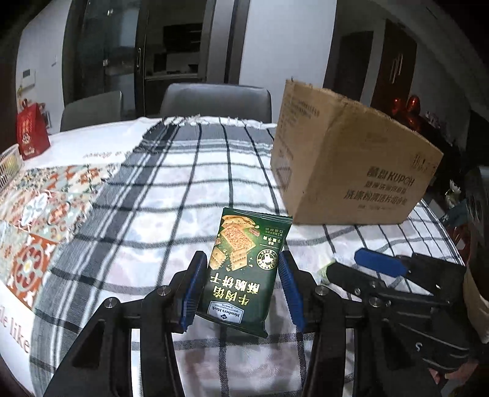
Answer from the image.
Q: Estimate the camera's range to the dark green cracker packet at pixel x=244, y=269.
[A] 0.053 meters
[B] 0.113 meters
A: B
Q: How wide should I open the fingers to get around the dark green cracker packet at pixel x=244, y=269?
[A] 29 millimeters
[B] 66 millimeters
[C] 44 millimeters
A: C
